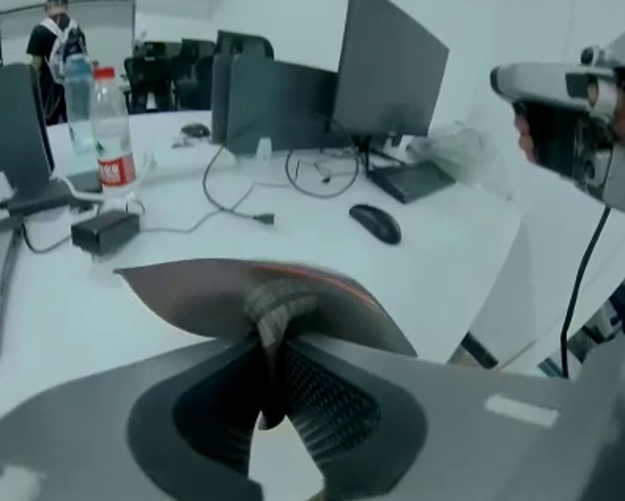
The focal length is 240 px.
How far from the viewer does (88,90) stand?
13.40 inches

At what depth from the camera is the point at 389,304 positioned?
12.81 inches

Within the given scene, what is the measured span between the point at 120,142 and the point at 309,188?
391mm

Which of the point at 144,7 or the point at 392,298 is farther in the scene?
the point at 144,7

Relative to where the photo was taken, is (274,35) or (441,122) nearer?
(441,122)

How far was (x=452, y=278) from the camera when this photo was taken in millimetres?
402

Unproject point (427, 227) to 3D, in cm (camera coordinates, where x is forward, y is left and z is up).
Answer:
(51.5, -25.6, 4.5)

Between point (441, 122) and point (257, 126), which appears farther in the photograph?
point (441, 122)

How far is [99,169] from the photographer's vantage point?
10.88 inches

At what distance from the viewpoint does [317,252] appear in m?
0.37

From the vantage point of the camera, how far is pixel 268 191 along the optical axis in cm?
47.4

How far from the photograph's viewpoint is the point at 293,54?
1.54 m

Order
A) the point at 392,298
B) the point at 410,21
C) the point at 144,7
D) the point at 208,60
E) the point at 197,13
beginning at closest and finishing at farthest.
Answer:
the point at 392,298
the point at 410,21
the point at 208,60
the point at 144,7
the point at 197,13

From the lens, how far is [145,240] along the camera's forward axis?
0.954ft

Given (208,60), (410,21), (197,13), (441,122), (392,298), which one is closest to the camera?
(392,298)

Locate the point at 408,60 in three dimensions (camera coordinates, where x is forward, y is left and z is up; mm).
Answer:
(564, -313, 546)

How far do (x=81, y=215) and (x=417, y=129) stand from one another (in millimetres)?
1057

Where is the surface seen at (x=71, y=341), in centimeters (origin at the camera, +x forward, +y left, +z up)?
(16.5, 23.8, -10.6)

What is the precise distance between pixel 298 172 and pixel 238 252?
0.33m

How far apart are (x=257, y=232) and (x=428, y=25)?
1.38m

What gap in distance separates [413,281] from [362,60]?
0.50 meters

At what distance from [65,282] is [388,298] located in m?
0.43

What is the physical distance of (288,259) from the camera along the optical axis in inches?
13.55
